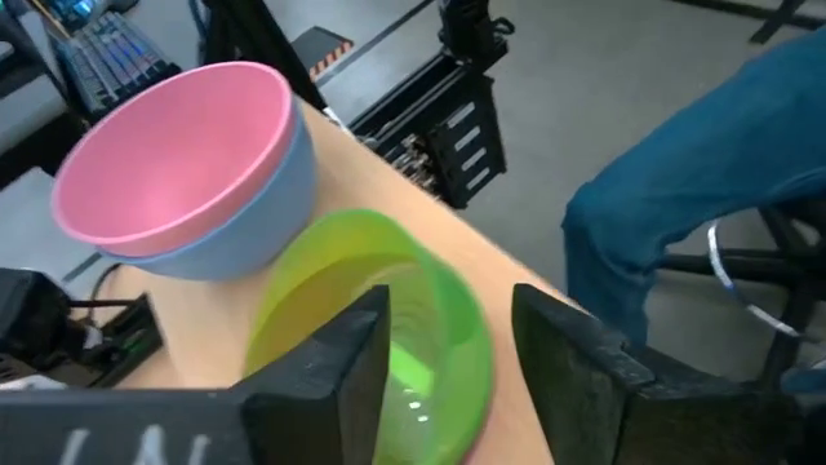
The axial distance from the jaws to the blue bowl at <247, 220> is 12.3 centimeters.
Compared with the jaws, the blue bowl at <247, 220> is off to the left.
